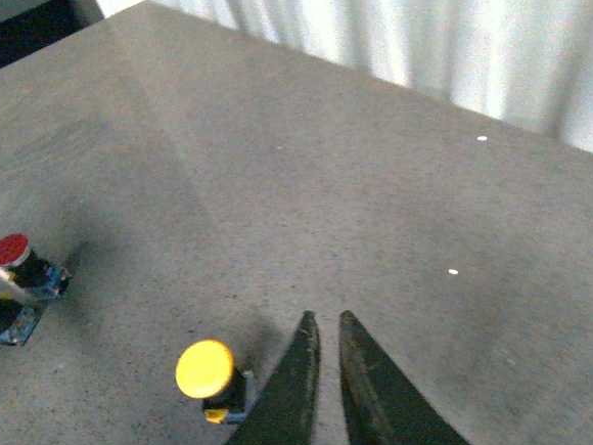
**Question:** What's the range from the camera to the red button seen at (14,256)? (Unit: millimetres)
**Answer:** 388

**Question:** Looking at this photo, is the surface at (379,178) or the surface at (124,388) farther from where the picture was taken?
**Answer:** surface at (379,178)

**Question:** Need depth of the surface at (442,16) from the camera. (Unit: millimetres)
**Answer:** 460

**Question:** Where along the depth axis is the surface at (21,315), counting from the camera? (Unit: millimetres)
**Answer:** 391

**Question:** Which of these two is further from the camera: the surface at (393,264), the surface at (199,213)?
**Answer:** surface at (199,213)

